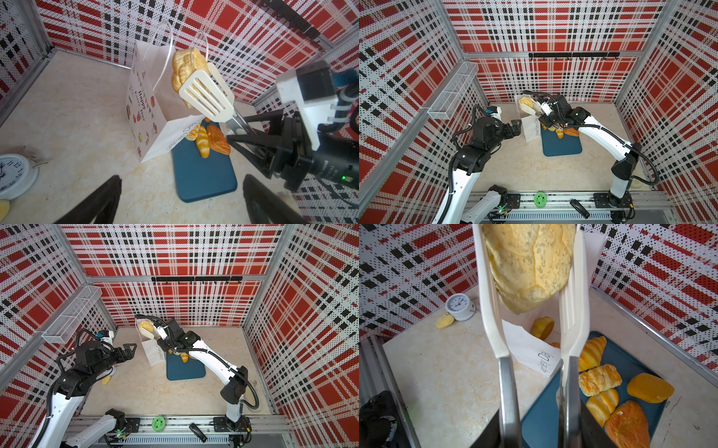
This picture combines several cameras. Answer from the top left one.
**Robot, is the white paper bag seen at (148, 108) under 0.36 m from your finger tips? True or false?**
true

